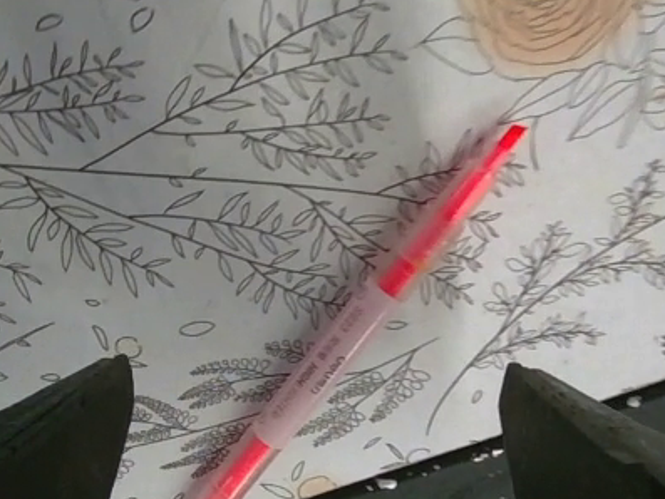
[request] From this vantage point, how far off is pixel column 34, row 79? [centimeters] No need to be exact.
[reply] 14 centimeters
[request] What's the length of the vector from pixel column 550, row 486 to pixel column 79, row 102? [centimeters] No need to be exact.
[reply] 11 centimeters
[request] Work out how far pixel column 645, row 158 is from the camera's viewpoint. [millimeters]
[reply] 167 millimeters
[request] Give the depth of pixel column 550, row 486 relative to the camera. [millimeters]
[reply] 116 millimeters
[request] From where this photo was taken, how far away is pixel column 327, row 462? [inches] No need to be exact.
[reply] 7 inches
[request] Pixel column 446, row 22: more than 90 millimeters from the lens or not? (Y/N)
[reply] Y
